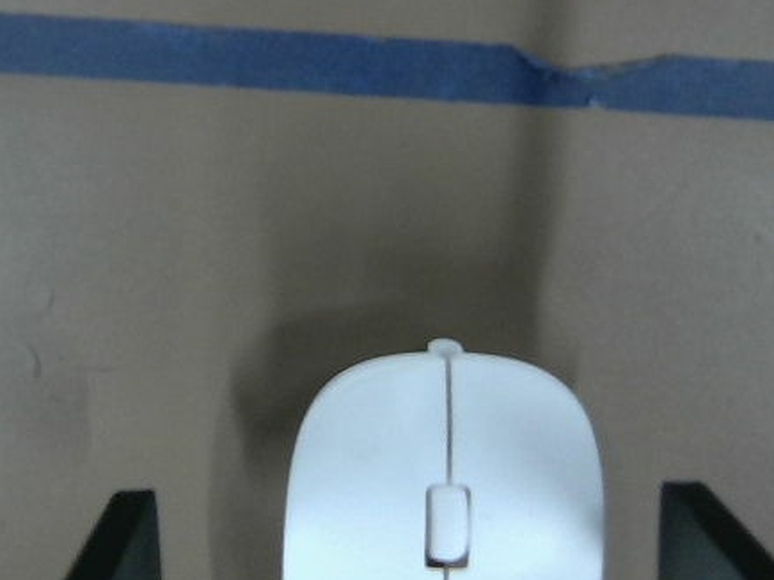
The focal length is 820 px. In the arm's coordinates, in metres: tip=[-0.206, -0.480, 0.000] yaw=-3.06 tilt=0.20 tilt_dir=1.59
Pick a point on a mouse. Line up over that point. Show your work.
Mouse: pixel (444, 467)
Going straight down, the gripper lands at: (405, 510)
Error right in the image ~ 0.006 m
Error up in the image ~ 0.021 m
Image right, in the arm's axes = (cos(yaw), sin(yaw)) = (cos(-3.06), sin(-3.06)) = (-0.997, -0.082)
Image up, in the arm's axes = (-sin(yaw), cos(yaw)) = (0.082, -0.997)
Move = error right * image right + error up * image up = 0.006 * (-0.997, -0.082) + 0.021 * (0.082, -0.997) = (-0.004, -0.021) m
Target = tip + move = (-0.206, -0.480) + (-0.004, -0.021) = (-0.210, -0.501) m
Length of the move = sqrt((-0.004)**2 + (-0.021)**2) = 0.021 m
Lined up already (within 0.02 m)? 0.021 >= 0.02, so no
